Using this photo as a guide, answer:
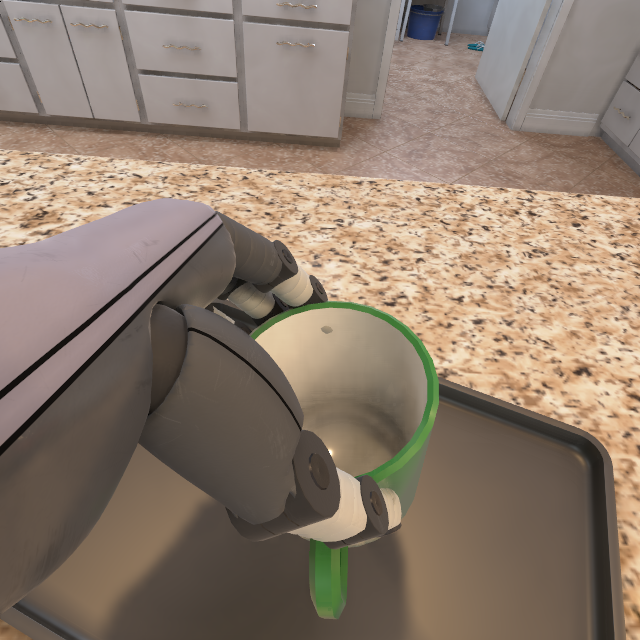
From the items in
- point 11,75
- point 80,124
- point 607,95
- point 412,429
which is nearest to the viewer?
point 412,429

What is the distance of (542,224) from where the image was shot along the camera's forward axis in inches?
23.83

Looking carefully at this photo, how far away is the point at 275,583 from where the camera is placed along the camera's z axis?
0.916 feet

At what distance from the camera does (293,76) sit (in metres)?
2.350

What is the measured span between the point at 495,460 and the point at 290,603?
0.195 meters

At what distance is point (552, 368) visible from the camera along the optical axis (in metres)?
0.425

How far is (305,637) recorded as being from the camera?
26.1 centimetres

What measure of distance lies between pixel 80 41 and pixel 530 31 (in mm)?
2828

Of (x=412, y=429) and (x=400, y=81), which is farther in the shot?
(x=400, y=81)

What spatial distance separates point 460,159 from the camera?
2761 millimetres

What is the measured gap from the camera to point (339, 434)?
9.25 inches

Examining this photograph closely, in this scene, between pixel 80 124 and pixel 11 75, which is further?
pixel 80 124

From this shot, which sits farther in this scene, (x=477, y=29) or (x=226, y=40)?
(x=477, y=29)

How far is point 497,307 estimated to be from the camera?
1.575 feet

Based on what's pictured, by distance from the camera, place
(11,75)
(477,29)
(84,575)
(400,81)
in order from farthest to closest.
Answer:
(477,29) > (400,81) > (11,75) > (84,575)

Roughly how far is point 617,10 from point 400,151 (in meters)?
1.561

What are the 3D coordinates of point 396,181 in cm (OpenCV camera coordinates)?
(12.0, -21.7, 65.7)

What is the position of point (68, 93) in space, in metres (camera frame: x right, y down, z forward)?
(-1.454, -1.309, 2.429)

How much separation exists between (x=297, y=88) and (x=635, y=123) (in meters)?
2.220

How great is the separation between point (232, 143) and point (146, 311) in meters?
2.877

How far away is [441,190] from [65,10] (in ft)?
8.238

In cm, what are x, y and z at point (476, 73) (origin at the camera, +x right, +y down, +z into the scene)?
(143.8, -226.5, 386.1)

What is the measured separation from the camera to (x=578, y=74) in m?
2.883
